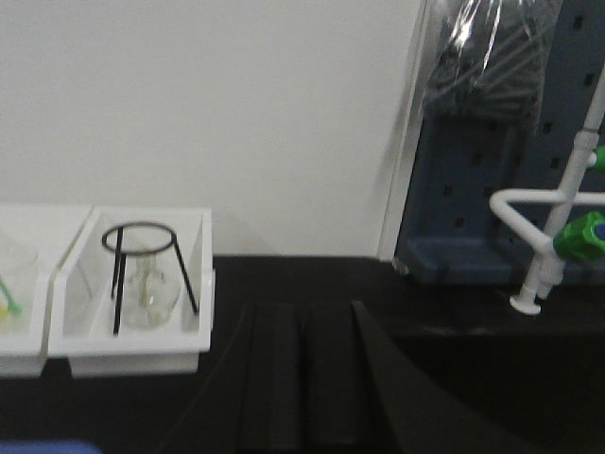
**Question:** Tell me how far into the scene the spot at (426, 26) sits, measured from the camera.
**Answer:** 66.6 centimetres from the camera.

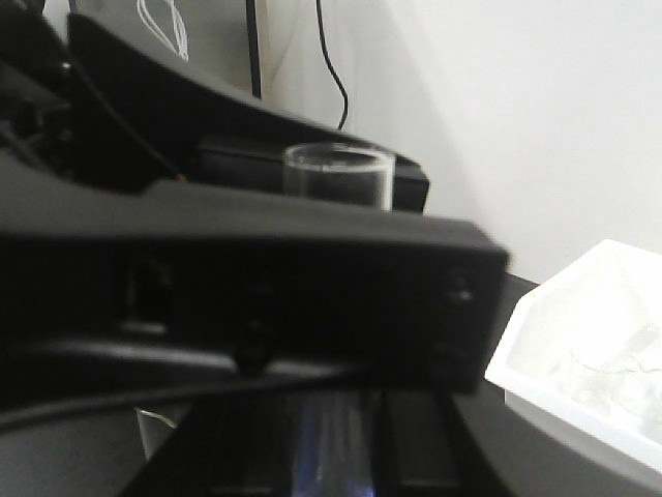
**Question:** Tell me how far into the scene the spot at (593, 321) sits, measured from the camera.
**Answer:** 52.5 centimetres from the camera.

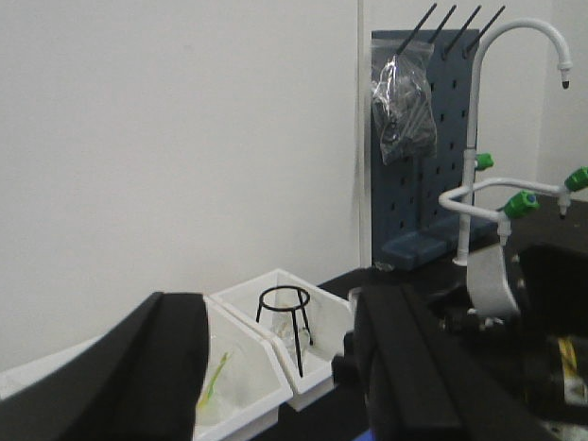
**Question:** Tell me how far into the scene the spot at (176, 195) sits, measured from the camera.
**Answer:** 78.8 centimetres from the camera.

